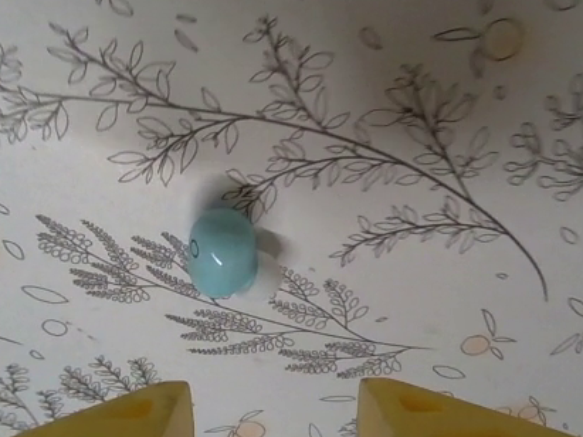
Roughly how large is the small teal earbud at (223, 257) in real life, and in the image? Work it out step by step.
Physical span: about 2.0 cm
Edges: (223, 209), (223, 297)
Span in pixels = 297 - 209 = 88 px
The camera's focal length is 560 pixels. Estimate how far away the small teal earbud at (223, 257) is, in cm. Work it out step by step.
Distance = focal length * physical span / span in pixels = 560 * 2.0 / 88 = 12.7 cm
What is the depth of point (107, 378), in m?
0.157
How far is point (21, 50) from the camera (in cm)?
11.0
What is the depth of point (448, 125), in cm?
12.5
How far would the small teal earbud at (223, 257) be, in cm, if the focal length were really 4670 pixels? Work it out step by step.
Distance = focal length * physical span / span in pixels = 4670 * 2.0 / 88 = 106.1 cm
